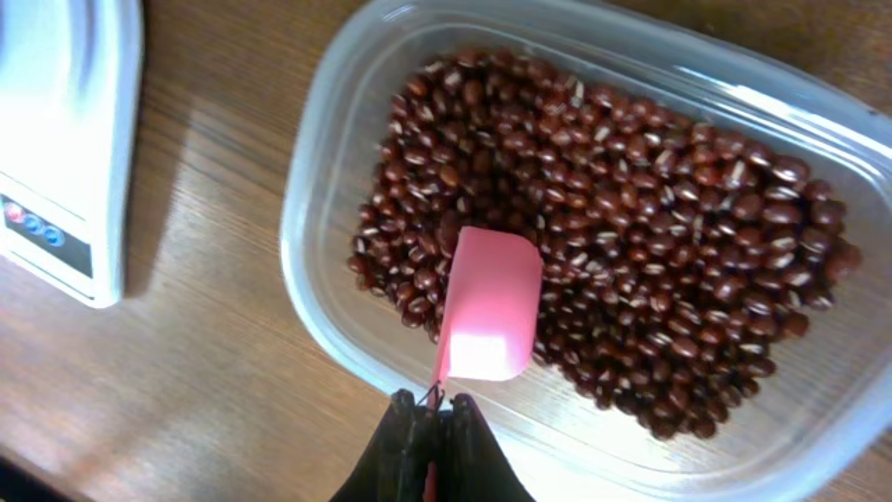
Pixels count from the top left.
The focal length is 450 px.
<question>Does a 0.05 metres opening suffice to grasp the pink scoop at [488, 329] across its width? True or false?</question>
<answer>true</answer>
